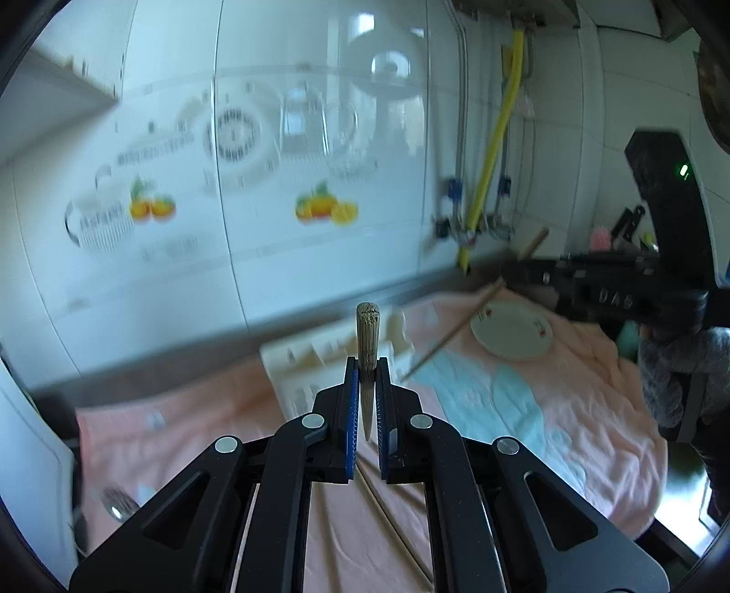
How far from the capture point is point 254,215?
0.339m

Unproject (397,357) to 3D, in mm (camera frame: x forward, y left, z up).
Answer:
(364, -38, -83)

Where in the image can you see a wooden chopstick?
(366, 340)

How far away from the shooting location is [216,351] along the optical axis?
1.205 ft

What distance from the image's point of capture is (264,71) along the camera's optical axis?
0.250m

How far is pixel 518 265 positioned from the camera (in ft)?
0.594

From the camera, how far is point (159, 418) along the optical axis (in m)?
0.327

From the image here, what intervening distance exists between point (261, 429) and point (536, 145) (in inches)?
31.70

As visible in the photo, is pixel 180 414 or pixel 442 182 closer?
pixel 180 414

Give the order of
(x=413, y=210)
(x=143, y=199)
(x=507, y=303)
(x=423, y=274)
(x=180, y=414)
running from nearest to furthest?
(x=143, y=199)
(x=180, y=414)
(x=413, y=210)
(x=423, y=274)
(x=507, y=303)

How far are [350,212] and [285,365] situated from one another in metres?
0.240

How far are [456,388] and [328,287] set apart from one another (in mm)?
275

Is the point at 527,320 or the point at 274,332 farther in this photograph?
the point at 527,320

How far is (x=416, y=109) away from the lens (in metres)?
0.381

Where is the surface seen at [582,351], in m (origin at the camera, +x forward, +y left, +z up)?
(0.452, -0.446, -0.117)

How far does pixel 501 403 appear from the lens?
1.332 ft

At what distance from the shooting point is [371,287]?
0.501 metres

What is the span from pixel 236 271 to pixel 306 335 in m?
0.135
